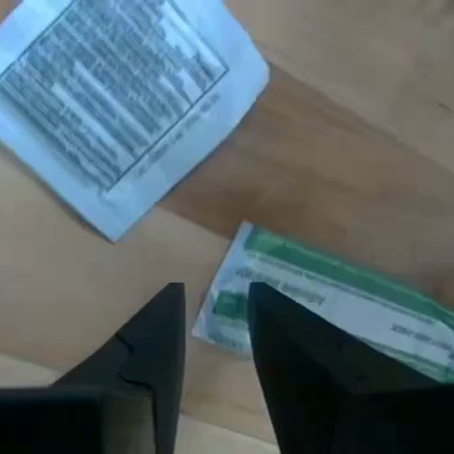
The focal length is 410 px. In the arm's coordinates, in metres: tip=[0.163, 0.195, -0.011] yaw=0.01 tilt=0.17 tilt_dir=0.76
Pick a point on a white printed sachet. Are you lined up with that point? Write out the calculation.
White printed sachet: at (109, 86)
Spot straight below the gripper: (214, 283)
Error right in the picture ≈ -0.027 m
Error up in the picture ≈ 0.054 m
Picture right, in the arm's axes = (cos(yaw), sin(yaw)) = (cos(0.01), sin(0.01)) = (1.000, 0.010)
Picture up, in the arm's axes = (-sin(yaw), cos(yaw)) = (-0.010, 1.000)
Move = error right * picture right + error up * picture up = -0.027 * (1.000, 0.010) + 0.054 * (-0.010, 1.000) = (-0.028, 0.054) m
Goal = tip + move = (0.163, 0.195) + (-0.028, 0.054) = (0.135, 0.249) m
Length of the move = sqrt((-0.028)^2 + 0.054^2) = 0.061 m
Lined up (within 0.02 m)? 0.061 >= 0.02, so no
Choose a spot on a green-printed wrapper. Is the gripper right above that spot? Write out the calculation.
Green-printed wrapper: at (341, 303)
Spot straight below the gripper: (214, 283)
Error right in the picture ≈ 0.041 m
Error up in the picture ≈ -0.008 m
Picture right, in the arm's axes = (cos(yaw), sin(yaw)) = (cos(0.01), sin(0.01)) = (1.000, 0.010)
Picture up, in the arm's axes = (-sin(yaw), cos(yaw)) = (-0.010, 1.000)
Move = error right * picture right + error up * picture up = 0.041 * (1.000, 0.010) + (-0.008) * (-0.010, 1.000) = (0.041, -0.008) m
Goal = tip + move = (0.163, 0.195) + (0.041, -0.008) = (0.204, 0.187) m
Length of the move = sqrt(0.041^2 + (-0.008)^2) = 0.042 m
Lined up (within 0.02 m)? 0.042 >= 0.02, so no
